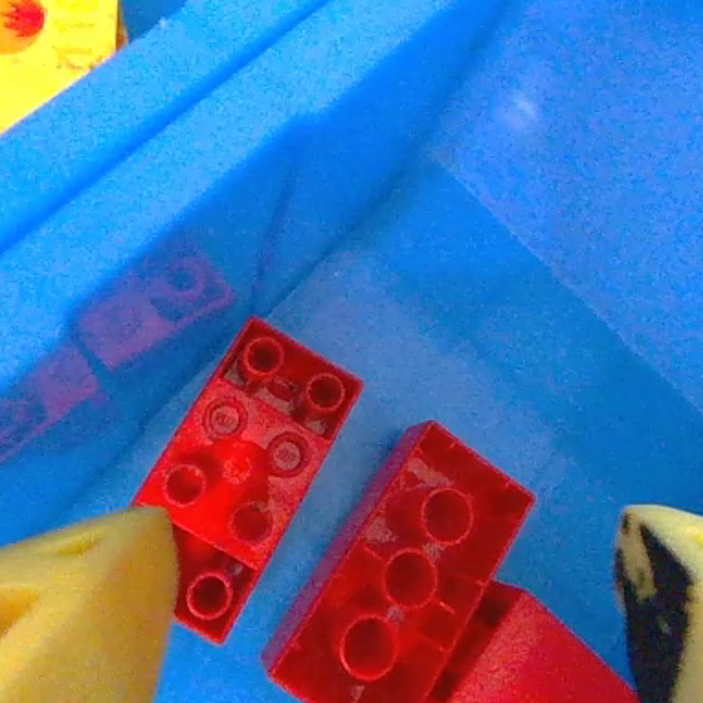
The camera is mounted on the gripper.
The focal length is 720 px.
**If the bright blue three-part plastic bin at (525, 120) were shoved to the left across the picture, would it head toward the edge or the middle?**
The middle

**To push the small red lego at (232, 478) out of the shot without it ever being centred, should the camera turn left or right?**
Right

